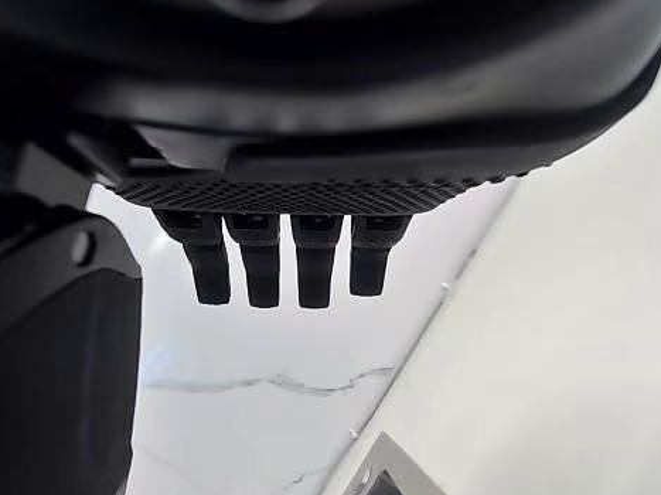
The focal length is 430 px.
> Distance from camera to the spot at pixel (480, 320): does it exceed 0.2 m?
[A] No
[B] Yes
[B]
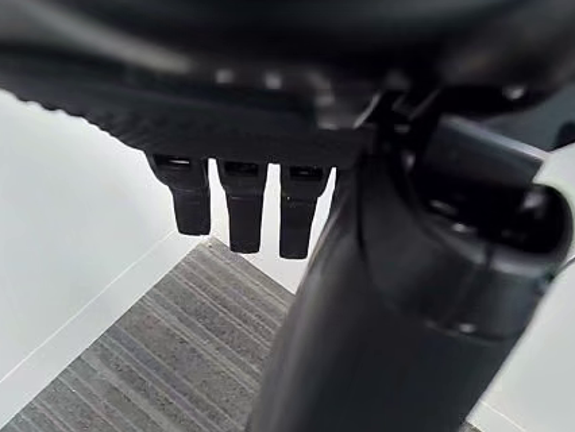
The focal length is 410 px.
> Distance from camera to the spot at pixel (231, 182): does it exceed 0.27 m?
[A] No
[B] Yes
[A]
